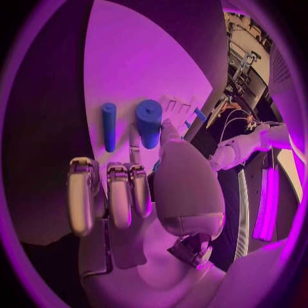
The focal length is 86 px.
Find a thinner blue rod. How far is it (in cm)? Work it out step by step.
Location: (109, 126)
Edge pixels: (109, 103), (109, 152)
Apparent size = 152 - 103 = 49 px
Actual size ~ 4.7 cm
Depth = focal length * actual size / apparent size = 86 * 4.7 / 49 = 8.2 cm
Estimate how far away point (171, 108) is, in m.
0.137
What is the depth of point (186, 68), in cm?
10.8
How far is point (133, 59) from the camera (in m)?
0.062
